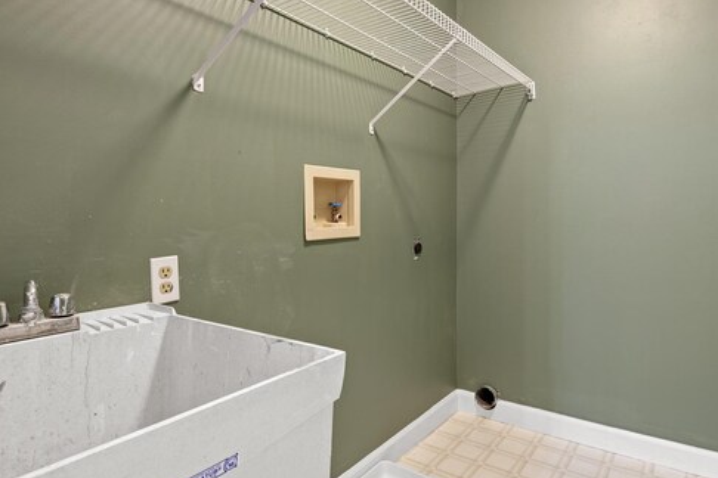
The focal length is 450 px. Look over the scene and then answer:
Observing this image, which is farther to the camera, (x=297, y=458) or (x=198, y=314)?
(x=198, y=314)

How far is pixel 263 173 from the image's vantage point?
124cm

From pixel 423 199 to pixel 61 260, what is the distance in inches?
52.8

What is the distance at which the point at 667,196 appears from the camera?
64.0 inches

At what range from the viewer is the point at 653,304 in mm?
1681

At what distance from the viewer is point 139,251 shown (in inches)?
38.7

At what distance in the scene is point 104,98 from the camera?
2.99 ft

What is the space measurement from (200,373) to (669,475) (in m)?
1.71

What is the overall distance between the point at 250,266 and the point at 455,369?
1.35m

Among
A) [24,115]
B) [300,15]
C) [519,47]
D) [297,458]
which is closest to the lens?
[297,458]

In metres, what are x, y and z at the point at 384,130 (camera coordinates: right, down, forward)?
(0.10, -0.41, 1.68)

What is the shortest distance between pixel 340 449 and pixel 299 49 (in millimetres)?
1272

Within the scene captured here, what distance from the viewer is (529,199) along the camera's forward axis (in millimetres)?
1939

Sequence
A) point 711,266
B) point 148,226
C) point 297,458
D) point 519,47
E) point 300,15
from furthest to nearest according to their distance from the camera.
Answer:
point 519,47
point 711,266
point 300,15
point 148,226
point 297,458

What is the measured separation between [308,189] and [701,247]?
1.43 metres

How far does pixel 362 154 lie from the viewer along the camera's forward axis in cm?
158

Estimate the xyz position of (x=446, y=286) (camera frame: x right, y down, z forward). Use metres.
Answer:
(0.42, 0.22, 2.10)

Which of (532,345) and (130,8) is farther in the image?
(532,345)

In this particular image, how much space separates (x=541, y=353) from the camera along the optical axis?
6.39ft

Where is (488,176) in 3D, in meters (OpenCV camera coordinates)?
(0.60, -0.29, 2.05)

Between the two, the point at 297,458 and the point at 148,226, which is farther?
the point at 148,226

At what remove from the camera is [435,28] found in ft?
4.96

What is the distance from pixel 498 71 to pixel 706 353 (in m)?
1.33
